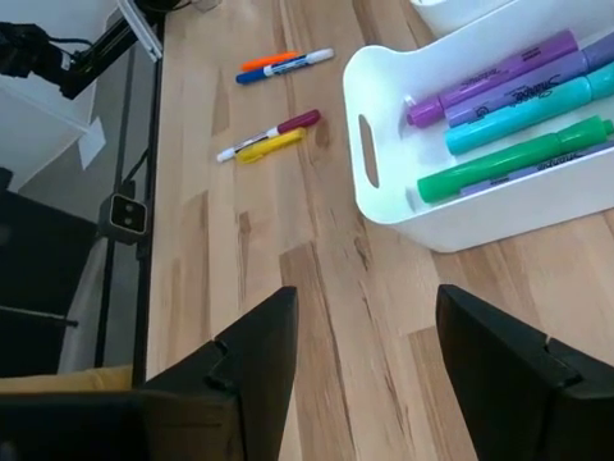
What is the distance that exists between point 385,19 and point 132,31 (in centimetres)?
52.4

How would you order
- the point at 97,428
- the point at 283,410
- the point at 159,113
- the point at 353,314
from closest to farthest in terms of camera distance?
the point at 97,428 → the point at 283,410 → the point at 353,314 → the point at 159,113

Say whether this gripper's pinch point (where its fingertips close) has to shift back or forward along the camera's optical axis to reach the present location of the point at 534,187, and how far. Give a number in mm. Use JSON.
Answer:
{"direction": "forward", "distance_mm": 87}

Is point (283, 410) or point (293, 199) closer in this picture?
point (283, 410)

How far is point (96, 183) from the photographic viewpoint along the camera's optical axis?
2.509 meters

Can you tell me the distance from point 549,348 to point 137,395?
0.211 ft

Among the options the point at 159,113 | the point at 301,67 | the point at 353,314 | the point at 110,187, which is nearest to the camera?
the point at 353,314

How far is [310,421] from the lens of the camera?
0.983 ft

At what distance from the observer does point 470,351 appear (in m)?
0.083

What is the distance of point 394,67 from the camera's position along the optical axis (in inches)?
11.45

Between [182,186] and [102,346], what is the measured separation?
67.58 inches

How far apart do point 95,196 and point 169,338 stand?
2328mm

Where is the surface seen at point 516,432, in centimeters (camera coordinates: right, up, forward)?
(3.5, -3.4, 6.7)

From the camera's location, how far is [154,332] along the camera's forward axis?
0.441 meters

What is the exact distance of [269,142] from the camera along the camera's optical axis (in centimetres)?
42.0

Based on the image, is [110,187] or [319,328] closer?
[319,328]

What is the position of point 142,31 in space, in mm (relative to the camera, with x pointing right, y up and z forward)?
(-257, 312, 664)

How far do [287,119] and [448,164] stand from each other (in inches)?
7.59

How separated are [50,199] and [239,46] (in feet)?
9.143

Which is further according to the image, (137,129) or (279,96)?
(137,129)

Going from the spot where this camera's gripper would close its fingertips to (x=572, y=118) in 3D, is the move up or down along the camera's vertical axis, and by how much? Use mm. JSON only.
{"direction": "up", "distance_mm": 90}

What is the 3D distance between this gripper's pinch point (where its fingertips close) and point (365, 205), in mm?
132

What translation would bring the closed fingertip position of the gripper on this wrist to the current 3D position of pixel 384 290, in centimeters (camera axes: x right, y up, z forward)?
(3.9, -2.5, 19.2)

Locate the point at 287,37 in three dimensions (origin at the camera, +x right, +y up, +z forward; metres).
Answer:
(-0.022, 0.223, 0.481)

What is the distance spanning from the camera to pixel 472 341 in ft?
0.269

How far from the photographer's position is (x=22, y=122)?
268.5 cm

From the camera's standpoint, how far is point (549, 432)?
0.058 m
